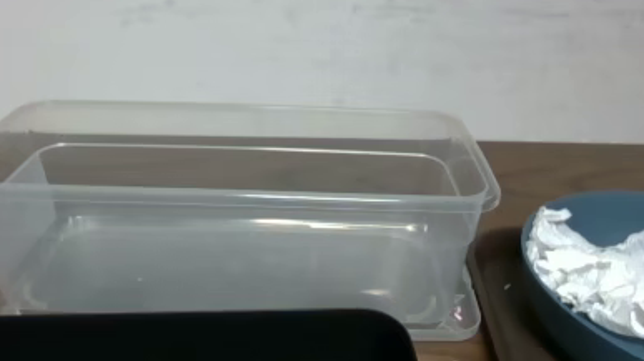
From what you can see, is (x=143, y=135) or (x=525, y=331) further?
(x=143, y=135)

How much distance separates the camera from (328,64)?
58.4 centimetres

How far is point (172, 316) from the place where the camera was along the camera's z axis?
0.951 ft

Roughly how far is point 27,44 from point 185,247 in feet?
1.267

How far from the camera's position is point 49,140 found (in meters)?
0.406

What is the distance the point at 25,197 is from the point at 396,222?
20.8 centimetres

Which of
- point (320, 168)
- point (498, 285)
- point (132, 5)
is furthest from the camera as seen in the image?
point (132, 5)

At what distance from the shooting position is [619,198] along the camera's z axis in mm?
412

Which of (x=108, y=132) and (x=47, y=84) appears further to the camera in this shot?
(x=47, y=84)

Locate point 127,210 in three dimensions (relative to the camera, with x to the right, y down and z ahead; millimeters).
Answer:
(-110, 17, 301)

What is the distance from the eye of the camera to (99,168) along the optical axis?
41.8 cm

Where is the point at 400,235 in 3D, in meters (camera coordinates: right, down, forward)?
(0.044, 0.032, 0.308)

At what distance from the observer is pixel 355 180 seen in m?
0.423

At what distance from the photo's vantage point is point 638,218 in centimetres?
41.0

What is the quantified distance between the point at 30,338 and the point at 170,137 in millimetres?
179

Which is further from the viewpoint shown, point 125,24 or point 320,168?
point 125,24

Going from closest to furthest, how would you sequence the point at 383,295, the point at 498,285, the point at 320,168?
the point at 383,295 < the point at 498,285 < the point at 320,168

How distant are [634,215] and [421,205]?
21.9 centimetres

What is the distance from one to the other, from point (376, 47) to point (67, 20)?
31.9 centimetres

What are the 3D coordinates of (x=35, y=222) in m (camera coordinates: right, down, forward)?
(-0.168, 0.024, 0.310)

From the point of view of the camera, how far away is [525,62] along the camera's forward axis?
58.5cm

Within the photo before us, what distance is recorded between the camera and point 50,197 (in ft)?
0.967

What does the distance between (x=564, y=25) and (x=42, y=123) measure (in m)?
0.500
